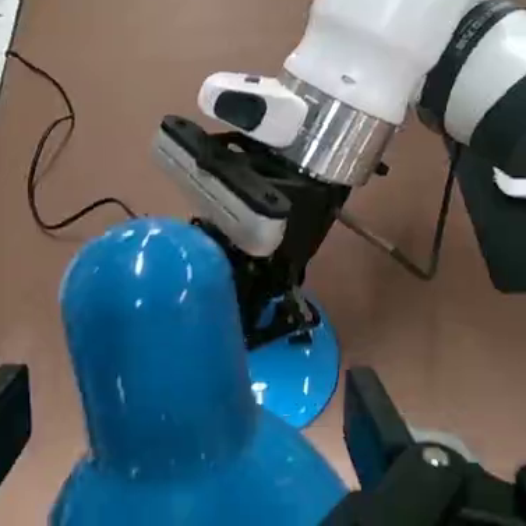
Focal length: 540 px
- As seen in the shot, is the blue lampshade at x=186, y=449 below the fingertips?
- yes
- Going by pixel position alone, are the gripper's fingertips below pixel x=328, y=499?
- no
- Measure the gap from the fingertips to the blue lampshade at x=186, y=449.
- around 2.0cm
